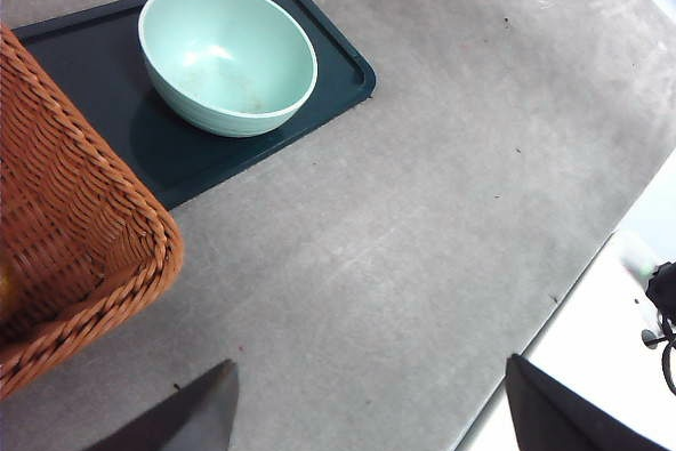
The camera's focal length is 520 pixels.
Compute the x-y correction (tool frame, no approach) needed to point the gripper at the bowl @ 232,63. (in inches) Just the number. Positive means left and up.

(4.5, 2.5)

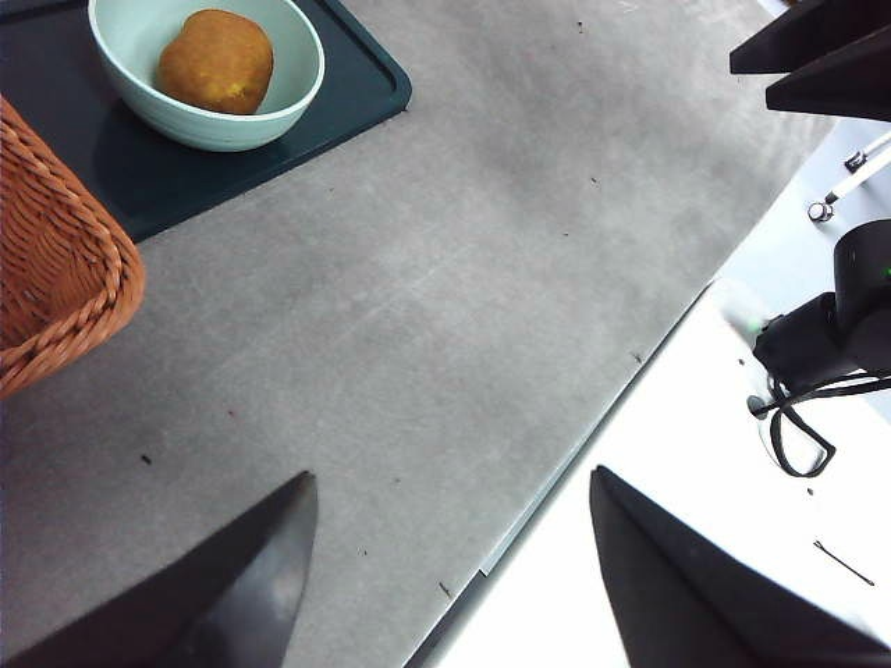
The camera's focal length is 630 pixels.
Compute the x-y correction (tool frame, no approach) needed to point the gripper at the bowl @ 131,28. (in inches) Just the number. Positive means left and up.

(7.2, 4.2)

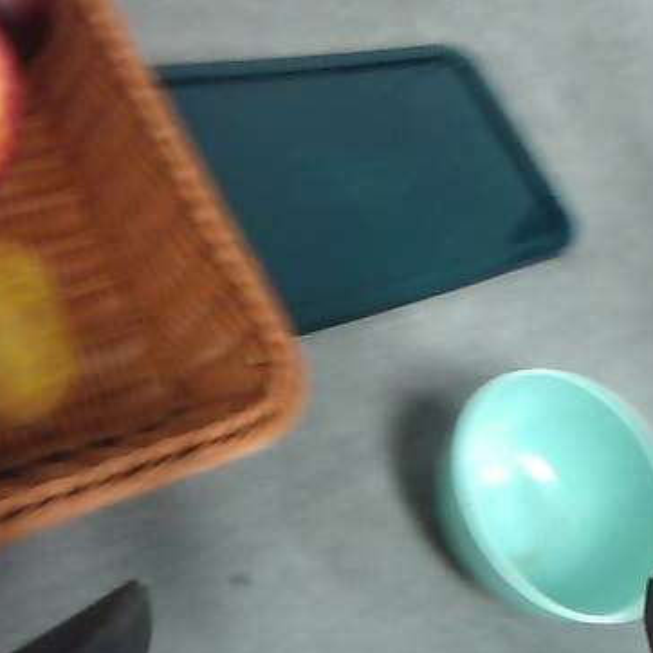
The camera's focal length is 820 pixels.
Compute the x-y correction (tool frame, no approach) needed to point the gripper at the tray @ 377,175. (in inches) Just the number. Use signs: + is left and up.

(0.6, 1.1)

